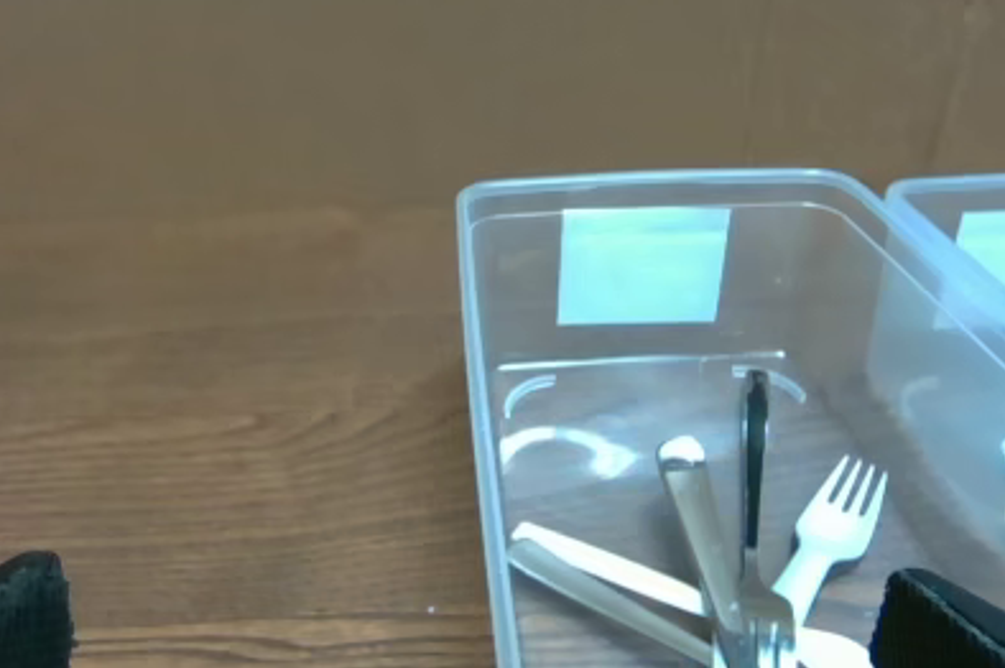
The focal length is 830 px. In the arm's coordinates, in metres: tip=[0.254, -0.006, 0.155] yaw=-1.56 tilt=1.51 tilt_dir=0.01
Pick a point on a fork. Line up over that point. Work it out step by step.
Fork: at (840, 516)
Where the gripper would land: below the image
Error right in the image ≈ 0.144 m
Error up in the image ≈ 0.177 m
Image right, in the arm's axes = (cos(yaw), sin(yaw)) = (cos(-1.56), sin(-1.56)) = (0.011, -1.000)
Image up, in the arm's axes = (-sin(yaw), cos(yaw)) = (1.000, 0.011)
Move = error right × image right + error up × image up = 0.144 × (0.011, -1.000) + 0.177 × (1.000, 0.011) = (0.179, -0.142) m
New position = tip + move = (0.254, -0.006) + (0.179, -0.142) = (0.433, -0.148) m
Length of the move = √(0.179² + (-0.142)²) = 0.228 m
Already lined up (within 0.02 m)? 0.228 ≥ 0.02, so no
